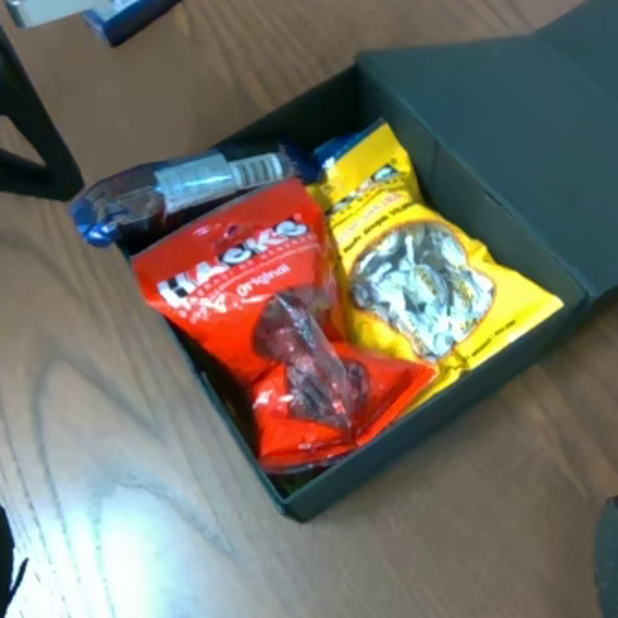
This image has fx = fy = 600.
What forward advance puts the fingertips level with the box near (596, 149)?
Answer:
0.316 m.
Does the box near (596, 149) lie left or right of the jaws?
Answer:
Right.
